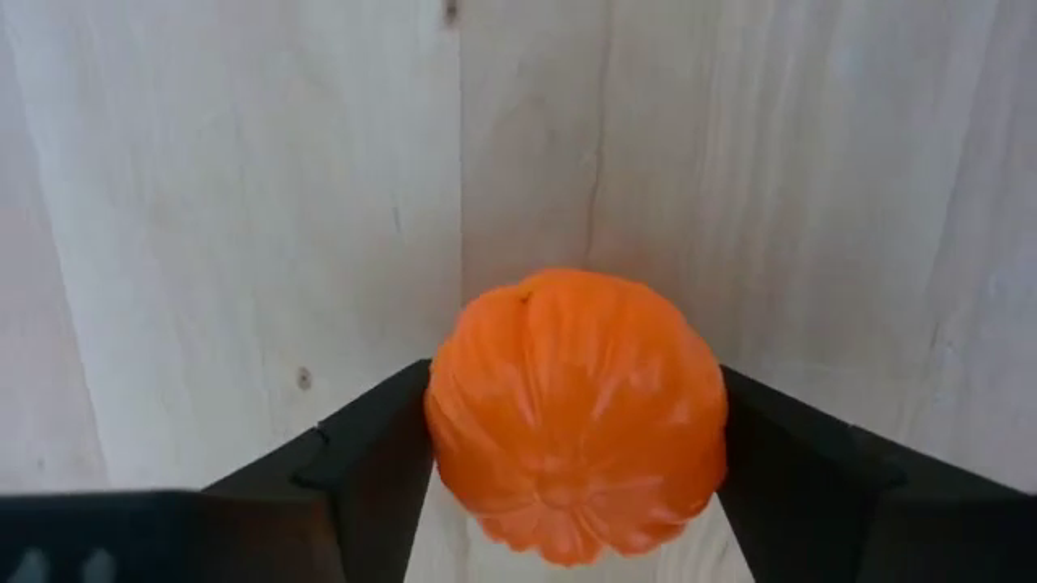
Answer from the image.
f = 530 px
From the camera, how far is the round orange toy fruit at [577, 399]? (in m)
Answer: 0.076
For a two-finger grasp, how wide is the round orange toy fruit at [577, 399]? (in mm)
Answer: 46
